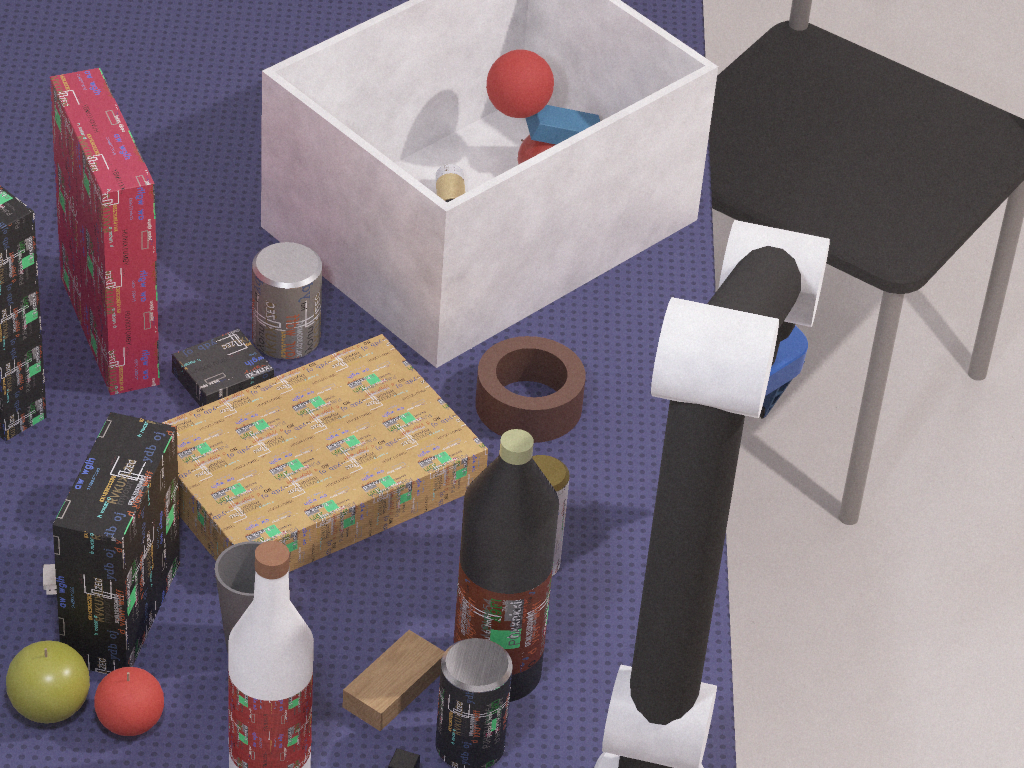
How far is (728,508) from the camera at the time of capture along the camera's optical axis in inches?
98.84

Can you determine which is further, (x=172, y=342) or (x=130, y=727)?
(x=172, y=342)

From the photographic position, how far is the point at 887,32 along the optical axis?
197.28 inches

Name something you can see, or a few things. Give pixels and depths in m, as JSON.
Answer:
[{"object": "USB stick", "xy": [49, 580], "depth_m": 2.925}]

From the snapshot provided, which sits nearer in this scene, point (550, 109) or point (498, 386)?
point (498, 386)

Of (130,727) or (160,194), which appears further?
(160,194)

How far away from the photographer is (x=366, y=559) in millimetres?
2984

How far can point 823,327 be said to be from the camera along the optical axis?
14.608 ft

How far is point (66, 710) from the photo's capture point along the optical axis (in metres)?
2.77

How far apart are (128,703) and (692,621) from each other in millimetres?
554

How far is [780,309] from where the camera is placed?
2.56 metres

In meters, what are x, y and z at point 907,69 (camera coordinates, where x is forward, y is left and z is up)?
(4.168, -0.556, 0.442)

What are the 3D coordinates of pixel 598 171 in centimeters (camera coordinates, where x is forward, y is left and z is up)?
(320.5, -9.4, 23.0)

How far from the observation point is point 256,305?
3.15m

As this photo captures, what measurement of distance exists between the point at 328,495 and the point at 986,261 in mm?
1887

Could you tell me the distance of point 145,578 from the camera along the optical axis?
2.84 meters

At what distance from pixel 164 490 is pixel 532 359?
50.3 centimetres

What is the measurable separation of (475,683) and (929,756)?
1.29 m
